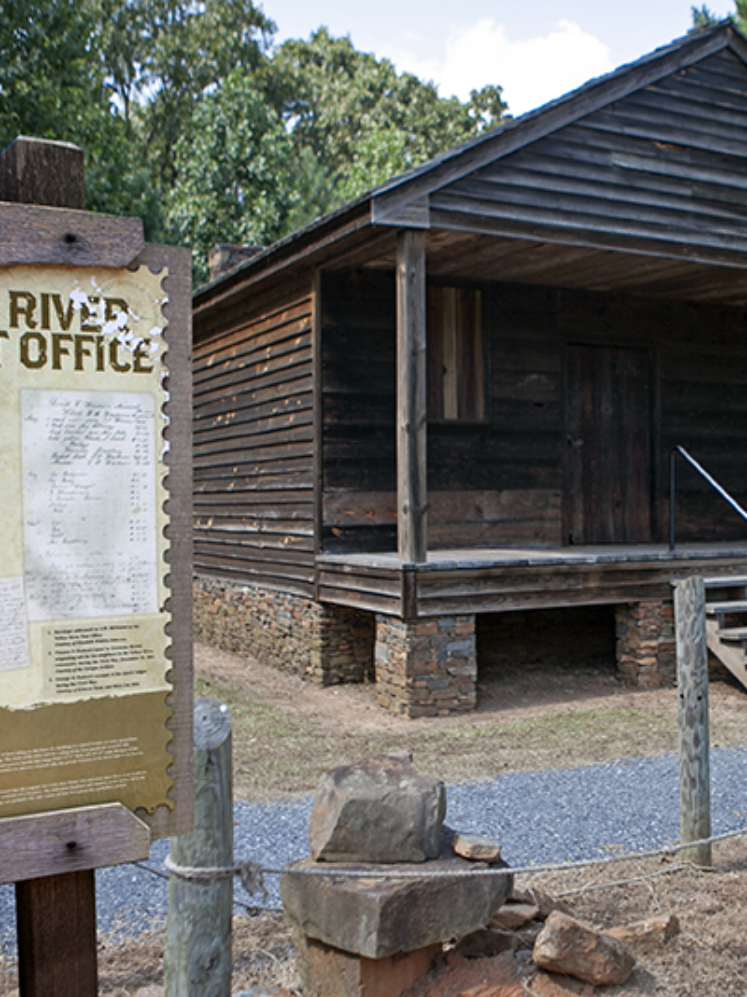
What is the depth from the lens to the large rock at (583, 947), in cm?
329.9
